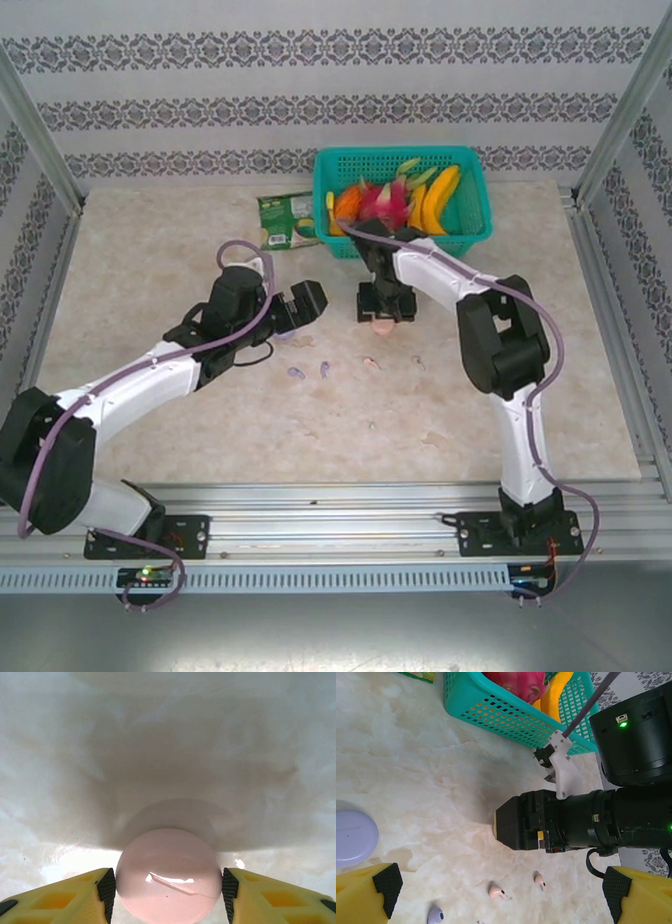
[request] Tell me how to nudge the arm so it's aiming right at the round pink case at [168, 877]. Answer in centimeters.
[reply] 0.1 cm left and 0.5 cm up.
